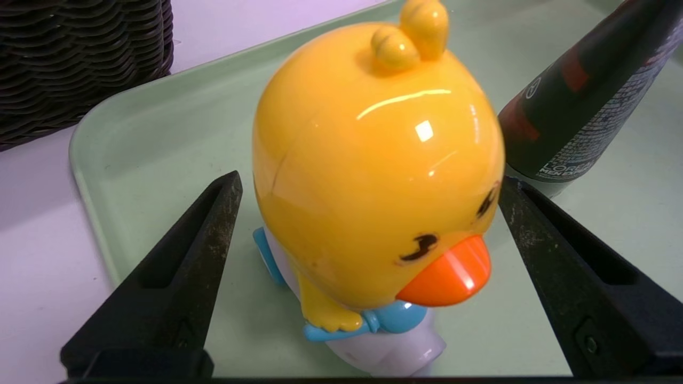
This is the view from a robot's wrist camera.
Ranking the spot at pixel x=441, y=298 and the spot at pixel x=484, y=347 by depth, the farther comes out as the spot at pixel x=484, y=347.
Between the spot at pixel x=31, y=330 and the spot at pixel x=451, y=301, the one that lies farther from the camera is the spot at pixel x=31, y=330.
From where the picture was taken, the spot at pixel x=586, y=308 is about 7.4 centimetres away.
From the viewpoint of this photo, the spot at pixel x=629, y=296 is 6.8 centimetres away.
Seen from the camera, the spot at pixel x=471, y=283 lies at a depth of 6.5 centimetres.
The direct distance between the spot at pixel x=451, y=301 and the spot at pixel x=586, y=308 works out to 3.4 centimetres.
